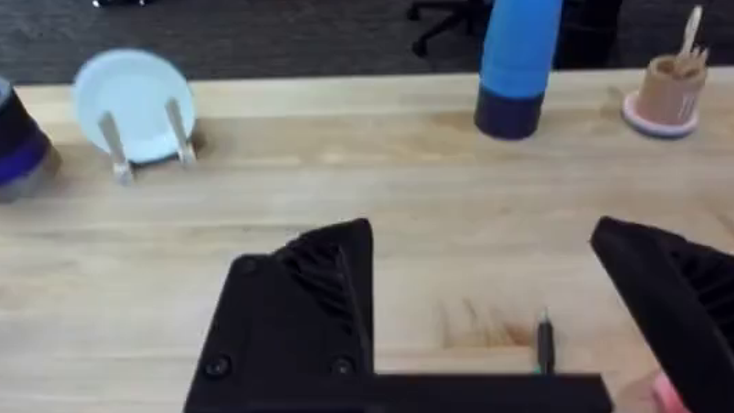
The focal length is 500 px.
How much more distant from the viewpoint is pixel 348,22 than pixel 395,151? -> ~224.3 cm.
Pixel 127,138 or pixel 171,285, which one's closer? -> Pixel 171,285.
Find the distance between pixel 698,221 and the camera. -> ~48.3 cm.
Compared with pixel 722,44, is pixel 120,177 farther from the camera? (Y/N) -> N.
